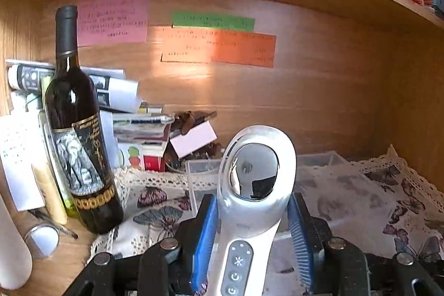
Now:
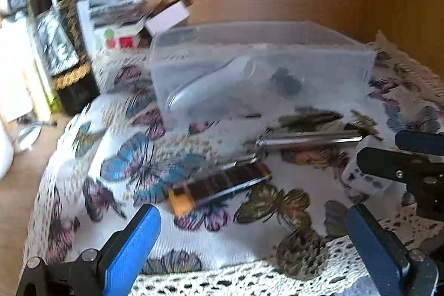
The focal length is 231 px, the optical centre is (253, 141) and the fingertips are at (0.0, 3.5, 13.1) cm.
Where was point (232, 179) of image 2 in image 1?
out of view
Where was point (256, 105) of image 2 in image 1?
[291, 261]
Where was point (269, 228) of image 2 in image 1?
out of view
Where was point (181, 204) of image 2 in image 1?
out of view
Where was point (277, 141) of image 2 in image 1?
out of view
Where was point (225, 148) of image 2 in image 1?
out of view
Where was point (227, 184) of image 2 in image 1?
out of view
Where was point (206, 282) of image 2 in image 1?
out of view
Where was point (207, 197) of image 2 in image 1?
out of view
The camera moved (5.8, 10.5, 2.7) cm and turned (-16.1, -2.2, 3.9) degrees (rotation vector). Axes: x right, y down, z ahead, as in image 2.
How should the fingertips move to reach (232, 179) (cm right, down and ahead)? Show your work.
Same point in image 1: out of view, so can't triangulate
Depth ≈ 16.9 cm
Right of the camera = (x − centre x) × depth ÷ focal length = (232 − 253) × 16.9 ÷ 231 = -1.5 cm
Down from the camera = (y − centre y) × depth ÷ focal length = (179 − 141) × 16.9 ÷ 231 = 2.8 cm
Offset = (right, down, depth) − fingertips = (-1.5, 2.8, 16.9) − (0.0, 3.5, 13.1) = (-1.5, -0.7, 3.8) cm
Would the fingertips close on that exact spot? no
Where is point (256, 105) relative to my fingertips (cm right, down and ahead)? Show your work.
Same point in image 1: (291, 261)
Lens distortion: too large to triangulate
Depth ≈ 24.7 cm
Right of the camera = (x − centre x) × depth ÷ focal length = (256 − 253) × 24.7 ÷ 231 = 0.3 cm
Down from the camera = (y − centre y) × depth ÷ focal length = (105 − 141) × 24.7 ÷ 231 = -3.8 cm
Offset = (right, down, depth) − fingertips = (0.3, -3.8, 24.7) − (0.0, 3.5, 13.1) = (0.3, -7.3, 11.6) cm
Would the fingertips close on that exact spot? no
